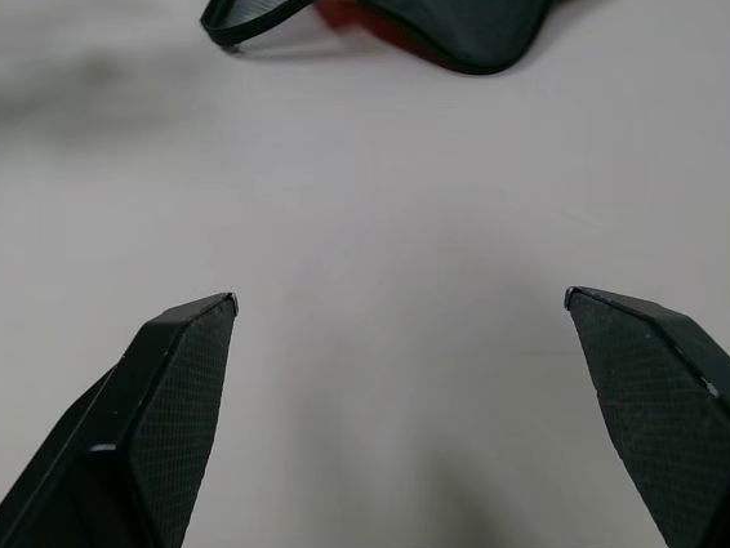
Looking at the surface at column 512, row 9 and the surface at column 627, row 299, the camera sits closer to the surface at column 627, row 299.
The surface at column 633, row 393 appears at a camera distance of 8.1 cm.
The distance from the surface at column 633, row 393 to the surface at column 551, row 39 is 28.6 cm.
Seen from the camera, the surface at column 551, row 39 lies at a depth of 30.7 cm.
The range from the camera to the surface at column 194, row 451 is 7.8 cm.
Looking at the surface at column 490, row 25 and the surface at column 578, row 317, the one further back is the surface at column 490, row 25.
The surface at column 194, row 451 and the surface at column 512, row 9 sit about 31.1 cm from each other.
